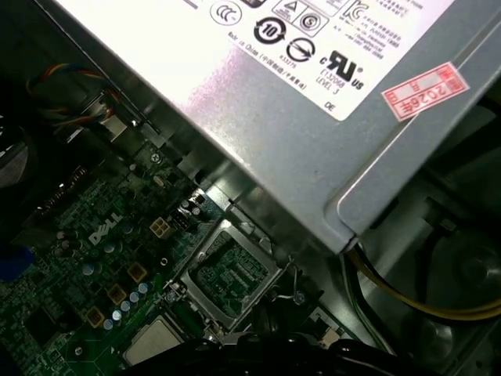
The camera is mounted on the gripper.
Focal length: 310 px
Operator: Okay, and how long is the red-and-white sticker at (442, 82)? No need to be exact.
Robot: 15mm
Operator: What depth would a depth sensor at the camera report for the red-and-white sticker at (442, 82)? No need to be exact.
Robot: 59mm
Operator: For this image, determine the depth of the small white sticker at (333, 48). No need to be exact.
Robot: 63mm
